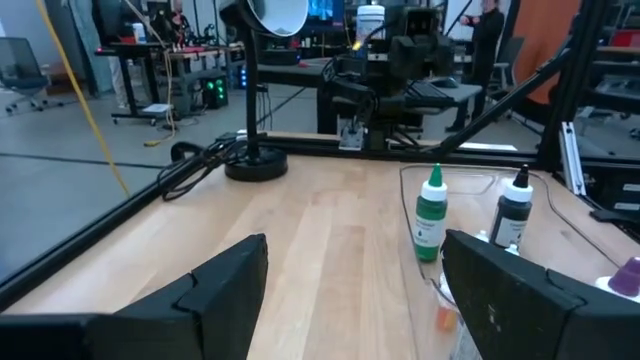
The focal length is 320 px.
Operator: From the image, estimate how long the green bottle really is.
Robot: In real life, the green bottle is about 120 millimeters long.
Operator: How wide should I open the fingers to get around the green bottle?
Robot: Measured across, the green bottle comes to 33 millimeters.
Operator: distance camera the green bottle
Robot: The distance from the camera to the green bottle comes out to 371 millimeters.
